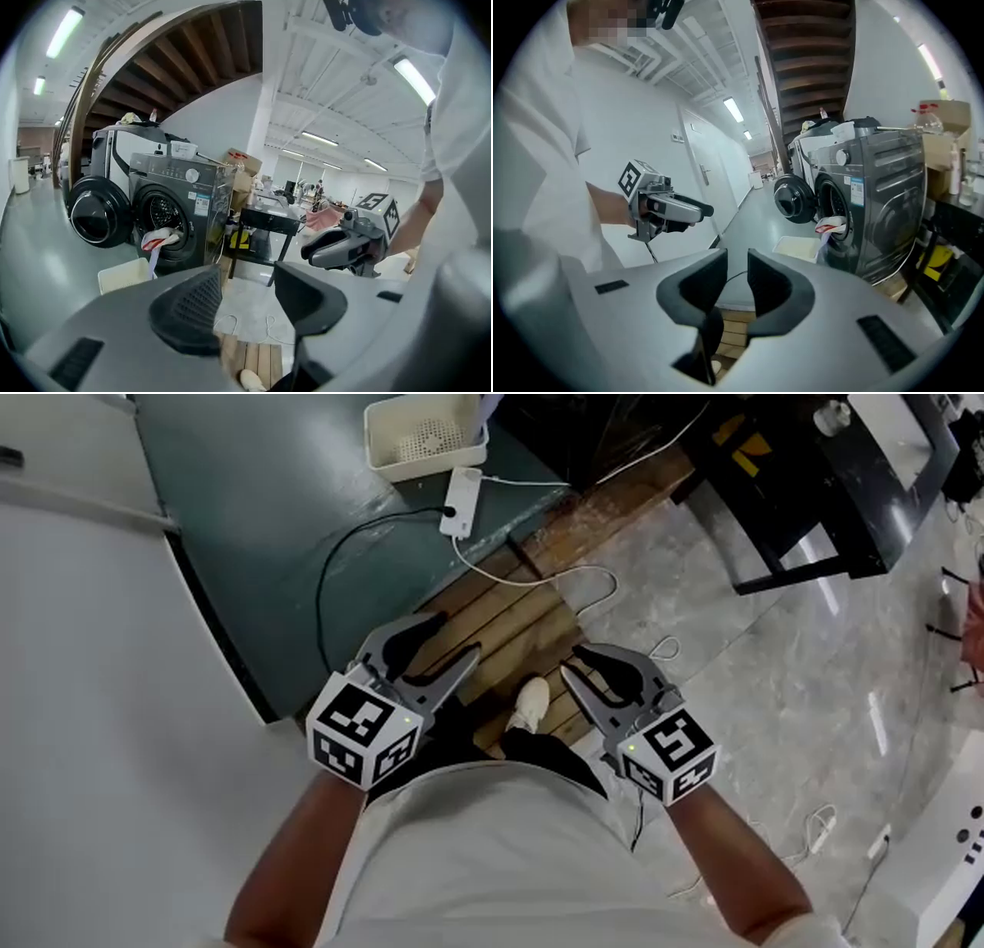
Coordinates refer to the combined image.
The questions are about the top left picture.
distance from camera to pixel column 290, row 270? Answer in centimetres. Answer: About 8.0 cm.
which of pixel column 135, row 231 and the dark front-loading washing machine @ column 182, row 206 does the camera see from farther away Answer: Pixel column 135, row 231.
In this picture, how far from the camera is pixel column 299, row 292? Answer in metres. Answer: About 0.061 m.
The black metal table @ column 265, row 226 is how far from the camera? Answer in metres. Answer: About 1.007 m.
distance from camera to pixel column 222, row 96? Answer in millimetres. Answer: About 1713 mm.
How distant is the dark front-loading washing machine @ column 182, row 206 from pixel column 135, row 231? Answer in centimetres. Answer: About 50.7 cm.
